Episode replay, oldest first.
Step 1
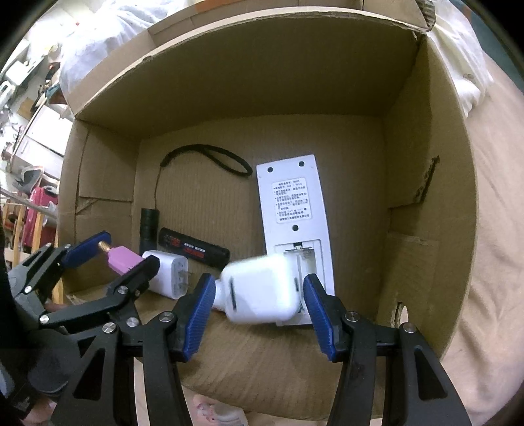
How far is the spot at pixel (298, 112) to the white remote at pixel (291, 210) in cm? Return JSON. {"value_cm": 8.7}
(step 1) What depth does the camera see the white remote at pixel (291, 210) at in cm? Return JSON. {"value_cm": 13.5}
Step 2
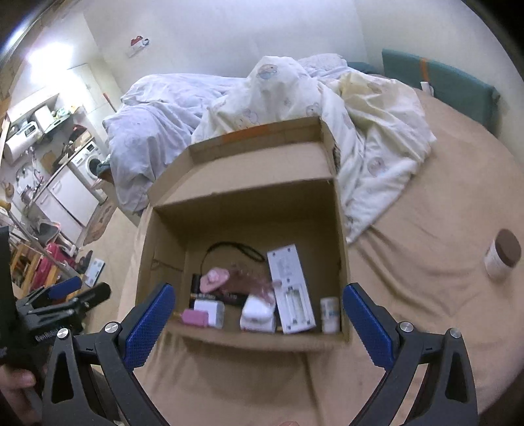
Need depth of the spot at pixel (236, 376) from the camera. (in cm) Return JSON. {"value_cm": 22.4}
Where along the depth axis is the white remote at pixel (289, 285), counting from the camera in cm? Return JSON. {"value_cm": 26.1}
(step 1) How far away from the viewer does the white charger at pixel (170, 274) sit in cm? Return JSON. {"value_cm": 16.3}
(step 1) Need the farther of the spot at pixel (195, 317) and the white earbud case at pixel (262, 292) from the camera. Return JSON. {"value": "white earbud case at pixel (262, 292)"}
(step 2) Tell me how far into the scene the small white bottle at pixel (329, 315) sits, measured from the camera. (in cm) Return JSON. {"value_cm": 23.0}
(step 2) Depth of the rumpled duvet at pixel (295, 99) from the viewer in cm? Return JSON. {"value_cm": 36.6}
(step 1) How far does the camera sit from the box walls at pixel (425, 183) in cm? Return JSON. {"value_cm": 7.7}
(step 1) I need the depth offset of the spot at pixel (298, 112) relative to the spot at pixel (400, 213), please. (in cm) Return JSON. {"value_cm": 3.3}
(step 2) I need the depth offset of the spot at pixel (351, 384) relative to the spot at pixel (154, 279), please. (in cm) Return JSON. {"value_cm": -10.4}
